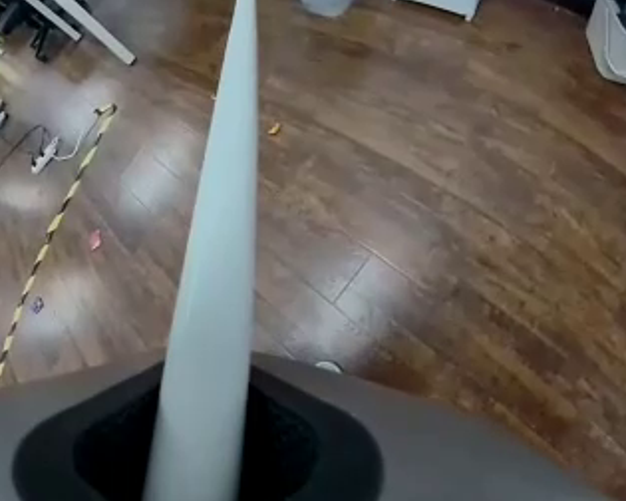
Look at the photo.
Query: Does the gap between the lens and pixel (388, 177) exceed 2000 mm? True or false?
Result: false
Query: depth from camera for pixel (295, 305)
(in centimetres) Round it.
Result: approximately 82 cm
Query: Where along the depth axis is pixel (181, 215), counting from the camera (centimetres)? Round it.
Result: approximately 93 cm
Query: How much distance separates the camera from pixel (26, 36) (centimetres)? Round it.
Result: approximately 172 cm
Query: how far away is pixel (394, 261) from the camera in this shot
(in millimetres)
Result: approximately 791 mm
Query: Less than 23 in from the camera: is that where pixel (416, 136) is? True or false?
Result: false
